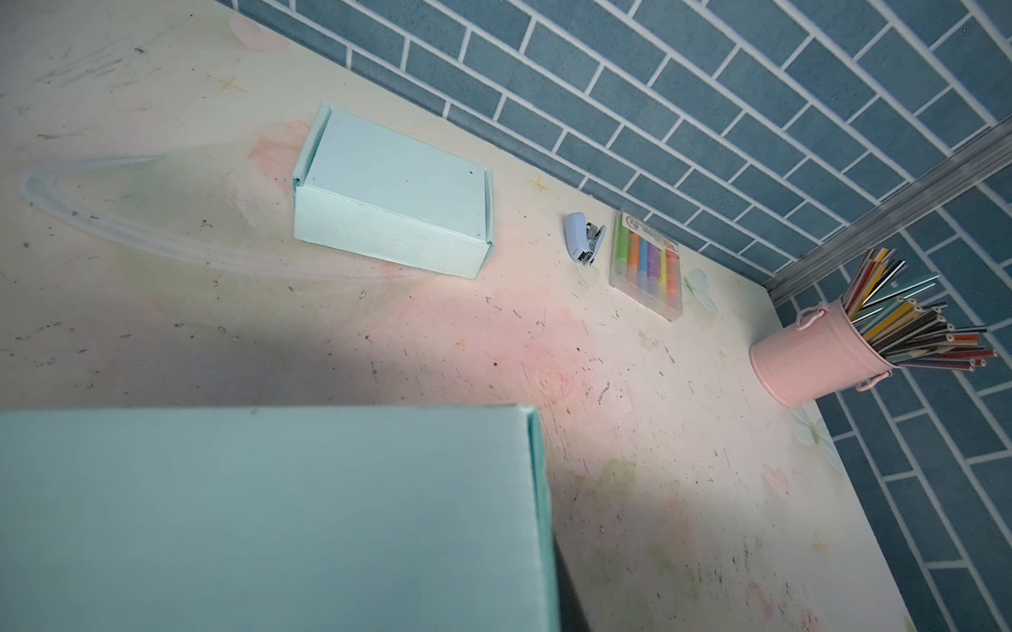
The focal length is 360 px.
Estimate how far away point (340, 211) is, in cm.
27.1
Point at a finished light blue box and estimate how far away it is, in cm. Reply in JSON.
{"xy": [391, 200], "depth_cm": 28.6}
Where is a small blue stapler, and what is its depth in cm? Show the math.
Position in the image: (585, 238)
Edge pixels: (564, 230), (599, 247)
Apparent size = sqrt((599 - 564)**2 + (247 - 230)**2) = 39 px
Actual size ~ 4.5 cm
Distance = focal length * actual size / apparent size = 360 * 4.5 / 39 = 41.5 cm
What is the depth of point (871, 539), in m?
0.42
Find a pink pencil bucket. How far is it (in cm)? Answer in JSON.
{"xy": [817, 358], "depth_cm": 42.7}
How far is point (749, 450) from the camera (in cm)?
39.9
